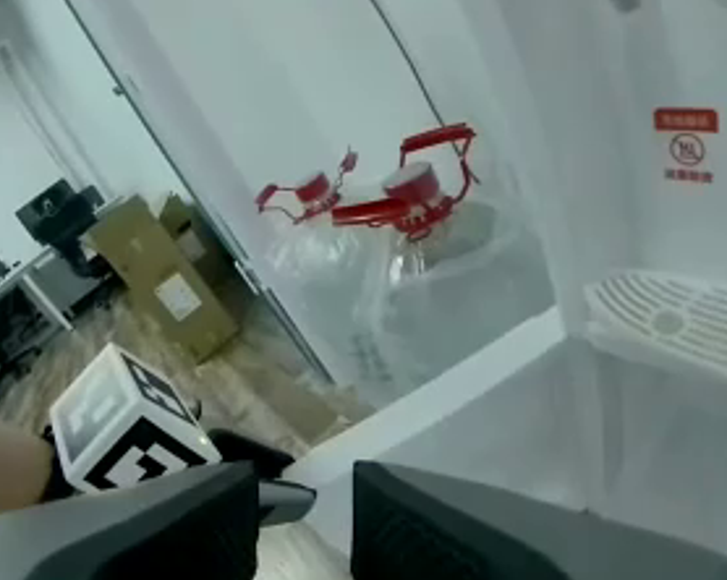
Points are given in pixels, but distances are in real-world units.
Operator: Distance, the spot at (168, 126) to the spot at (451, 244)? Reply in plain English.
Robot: About 21.8 in apart.
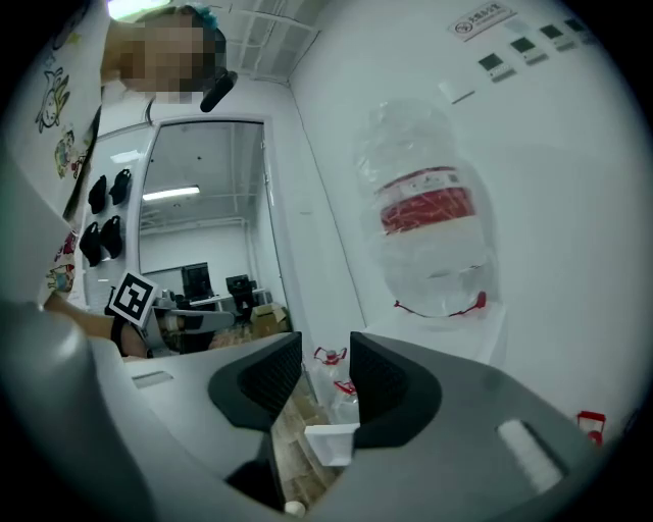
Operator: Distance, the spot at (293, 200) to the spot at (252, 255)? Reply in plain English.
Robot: About 139.6 in apart.
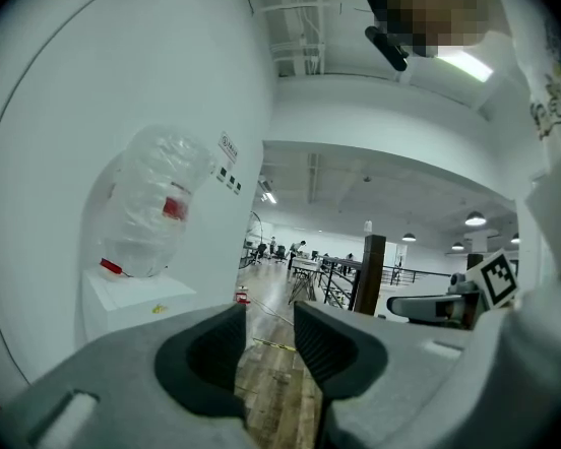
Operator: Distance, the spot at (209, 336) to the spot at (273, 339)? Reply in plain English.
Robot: About 73.8 in apart.
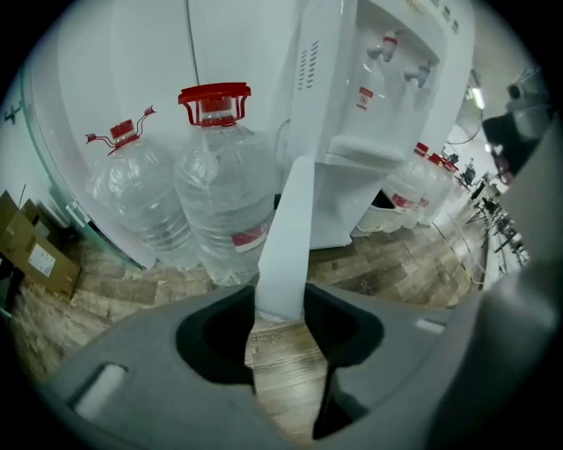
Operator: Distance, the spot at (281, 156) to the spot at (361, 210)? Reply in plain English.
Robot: About 15.1 in apart.
